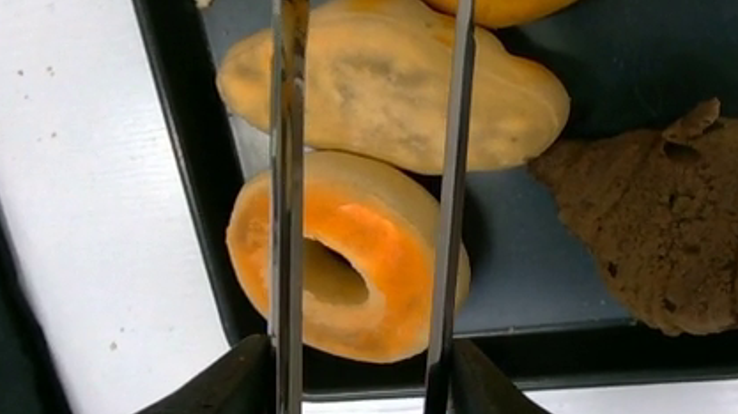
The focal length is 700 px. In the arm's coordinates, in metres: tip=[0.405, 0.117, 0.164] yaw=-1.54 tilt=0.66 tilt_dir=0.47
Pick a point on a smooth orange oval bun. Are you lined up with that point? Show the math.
Smooth orange oval bun: pixel (367, 216)
Spot straight below the gripper: (486, 214)
Error right in the image ≈ -0.035 m
Error up in the image ≈ 0.007 m
Image right, in the arm's axes = (cos(yaw), sin(yaw)) = (cos(-1.54), sin(-1.54)) = (0.031, -1.000)
Image up, in the arm's axes = (-sin(yaw), cos(yaw)) = (1.000, 0.031)
Move = error right · image right + error up · image up = -0.035 · (0.031, -1.000) + 0.007 · (1.000, 0.031) = (0.006, 0.035) m
Target = tip + move = (0.405, 0.117) + (0.006, 0.035) = (0.411, 0.152) m
Length of the move = √(0.006² + 0.035²) = 0.036 m
Lined up (within 0.02 m)? 0.036 ≥ 0.02, so no
